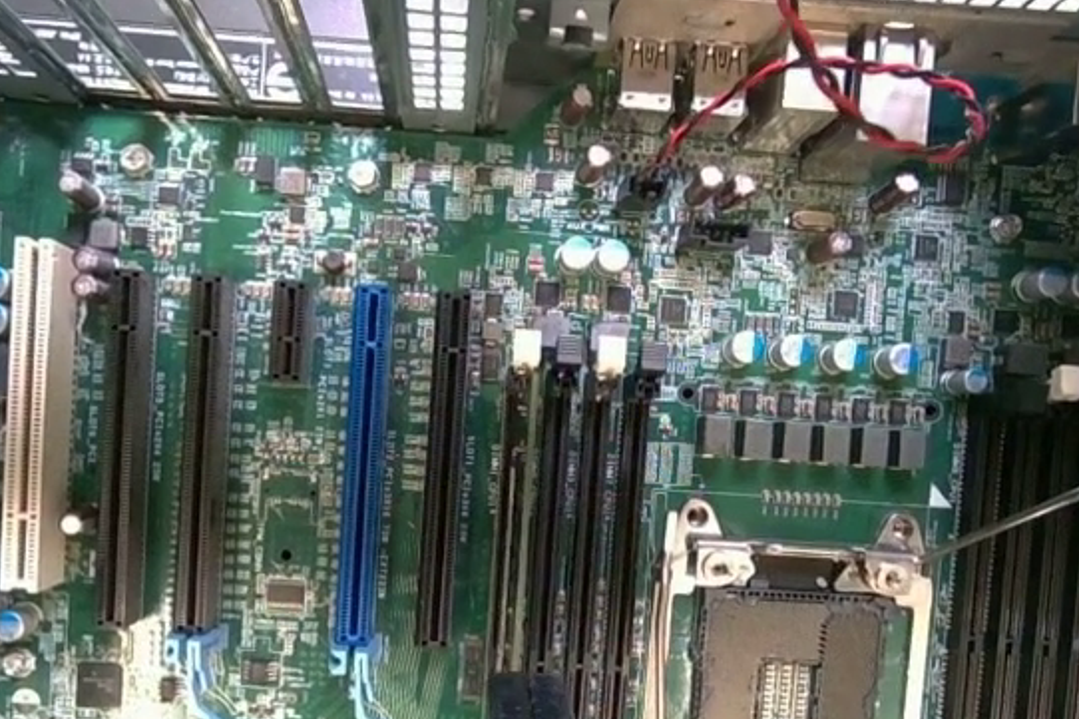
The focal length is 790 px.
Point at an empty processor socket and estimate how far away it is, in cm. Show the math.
Position in the image: (797, 676)
Edges: (697, 684), (875, 699)
Apparent size = sqrt((875 - 697)^2 + (699 - 684)^2) = 179 px
Physical size: about 4.9 cm
Depth = focal length * physical size / apparent size = 790 * 4.9 / 179 = 21.6 cm
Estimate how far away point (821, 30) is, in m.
0.17
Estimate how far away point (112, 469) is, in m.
0.19
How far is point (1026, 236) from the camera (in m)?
0.21
